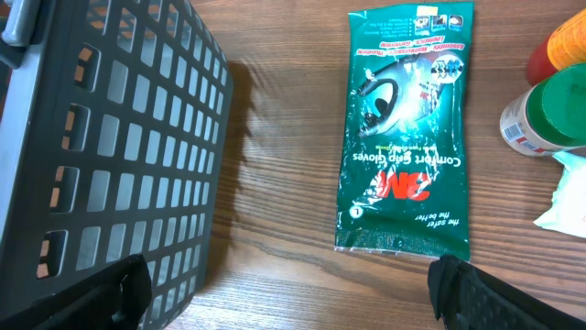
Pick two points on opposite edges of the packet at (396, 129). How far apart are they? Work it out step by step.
Physical size ≈ 12.6 cm
Opposite edges: (345, 129), (462, 131)
Apparent size = sqrt((462 - 345)^2 + (131 - 129)^2) = 117 px
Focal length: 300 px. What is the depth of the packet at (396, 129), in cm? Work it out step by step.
Depth = focal length * physical size / apparent size = 300 * 12.6 / 117 = 32.3 cm
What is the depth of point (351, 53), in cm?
36.4
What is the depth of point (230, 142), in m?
0.407
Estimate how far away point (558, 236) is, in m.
0.303
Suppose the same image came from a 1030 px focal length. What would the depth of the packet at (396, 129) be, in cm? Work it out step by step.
Depth = focal length * physical size / apparent size = 1030 * 12.6 / 117 = 110.9 cm
